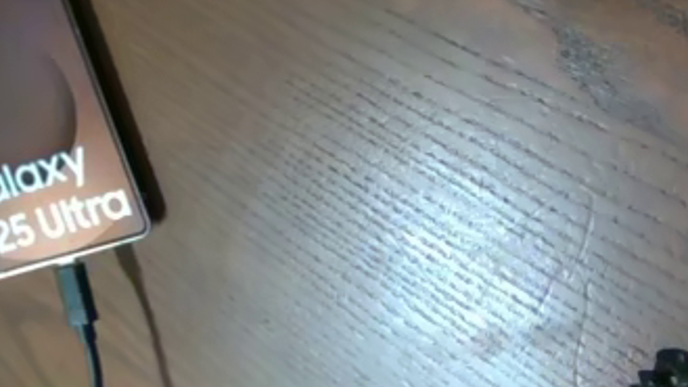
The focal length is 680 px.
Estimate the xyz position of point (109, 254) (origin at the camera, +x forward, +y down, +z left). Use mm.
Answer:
(261, 24, 93)

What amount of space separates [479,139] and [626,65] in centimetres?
3.7

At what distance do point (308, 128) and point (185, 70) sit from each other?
47 millimetres

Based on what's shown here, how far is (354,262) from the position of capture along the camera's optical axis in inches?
8.00

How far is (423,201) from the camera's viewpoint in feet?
0.608

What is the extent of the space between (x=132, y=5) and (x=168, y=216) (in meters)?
0.073

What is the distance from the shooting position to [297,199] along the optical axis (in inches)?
8.07

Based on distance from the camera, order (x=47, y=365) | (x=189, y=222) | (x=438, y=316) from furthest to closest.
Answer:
(x=47, y=365) → (x=189, y=222) → (x=438, y=316)

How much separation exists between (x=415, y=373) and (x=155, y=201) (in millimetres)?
106

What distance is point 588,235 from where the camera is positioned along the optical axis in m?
0.167

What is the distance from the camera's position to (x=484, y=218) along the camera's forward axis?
17.9 centimetres

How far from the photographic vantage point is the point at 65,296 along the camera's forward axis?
0.267 metres

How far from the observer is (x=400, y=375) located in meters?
0.210

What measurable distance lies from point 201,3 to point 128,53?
37mm

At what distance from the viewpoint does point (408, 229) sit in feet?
0.625

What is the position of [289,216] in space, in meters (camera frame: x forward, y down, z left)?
(0.209, 0.007, 0.017)

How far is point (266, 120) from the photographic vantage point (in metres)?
0.200

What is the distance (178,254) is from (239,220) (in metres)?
0.035

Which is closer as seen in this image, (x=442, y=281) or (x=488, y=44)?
(x=488, y=44)

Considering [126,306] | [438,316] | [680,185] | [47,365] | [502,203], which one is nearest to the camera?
[680,185]

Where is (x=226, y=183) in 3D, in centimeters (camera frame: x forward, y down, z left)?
(21.7, -0.3, 3.8)

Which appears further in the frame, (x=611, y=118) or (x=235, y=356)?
(x=235, y=356)

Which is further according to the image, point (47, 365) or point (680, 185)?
point (47, 365)
